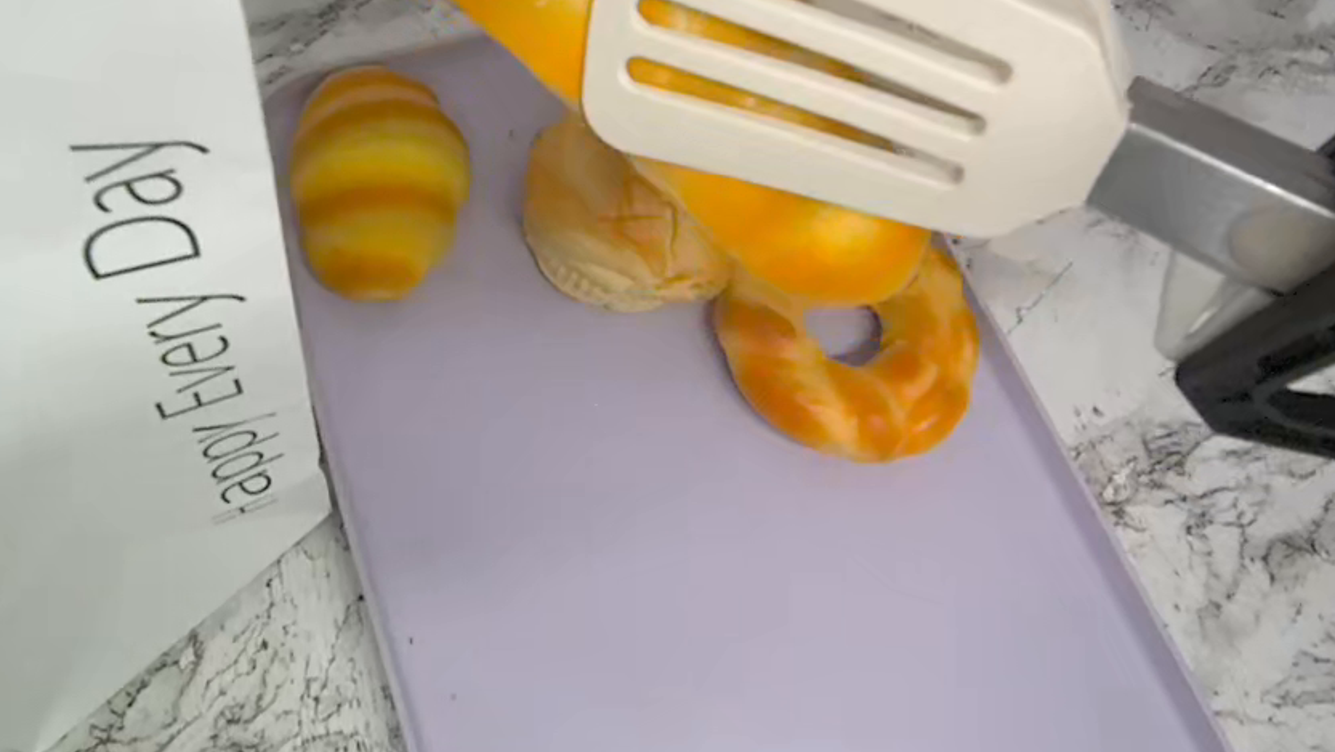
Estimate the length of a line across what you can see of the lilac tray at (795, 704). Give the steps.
True span ≈ 26.9 cm
Edge pixels: (390, 670), (1071, 469)
Apparent span = √((1071 - 390)² + (670 - 469)²) = 710 px
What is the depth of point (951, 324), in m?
0.42
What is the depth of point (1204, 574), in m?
0.42
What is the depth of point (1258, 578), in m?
0.42
